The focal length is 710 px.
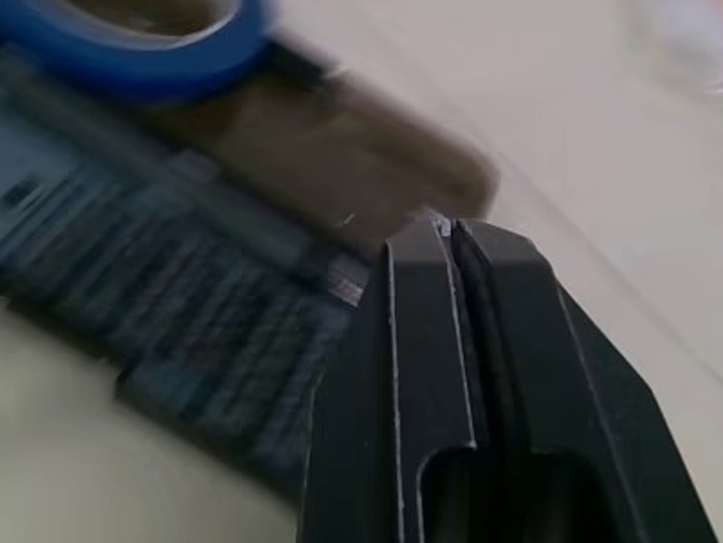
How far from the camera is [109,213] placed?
0.222 m

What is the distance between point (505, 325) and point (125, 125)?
0.210 m

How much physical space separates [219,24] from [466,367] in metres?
0.245

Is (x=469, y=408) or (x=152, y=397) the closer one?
(x=469, y=408)

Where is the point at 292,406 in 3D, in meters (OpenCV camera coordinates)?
(-0.020, 0.040, 0.215)

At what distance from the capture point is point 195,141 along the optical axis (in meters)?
0.263

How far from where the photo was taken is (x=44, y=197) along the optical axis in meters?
0.218

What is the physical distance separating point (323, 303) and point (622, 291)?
174 mm

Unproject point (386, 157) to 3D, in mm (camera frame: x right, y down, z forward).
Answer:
(11, -50, 309)

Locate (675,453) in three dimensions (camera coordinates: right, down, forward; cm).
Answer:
(2.7, 1.6, 6.3)

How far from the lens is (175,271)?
0.221 meters

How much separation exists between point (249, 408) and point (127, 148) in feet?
0.325

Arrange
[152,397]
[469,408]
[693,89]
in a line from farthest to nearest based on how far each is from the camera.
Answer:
[693,89], [152,397], [469,408]

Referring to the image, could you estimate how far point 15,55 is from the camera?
0.238 meters

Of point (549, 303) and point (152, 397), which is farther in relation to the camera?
point (152, 397)

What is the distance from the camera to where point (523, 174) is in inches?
14.30

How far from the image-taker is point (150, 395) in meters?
0.198

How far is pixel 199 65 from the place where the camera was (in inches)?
10.30

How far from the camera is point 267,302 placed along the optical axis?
0.756ft

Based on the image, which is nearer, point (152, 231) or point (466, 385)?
point (466, 385)

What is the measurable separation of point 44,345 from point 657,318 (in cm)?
27.0

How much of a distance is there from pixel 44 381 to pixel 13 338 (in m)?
0.016

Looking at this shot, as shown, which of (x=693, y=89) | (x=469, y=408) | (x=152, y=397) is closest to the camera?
(x=469, y=408)
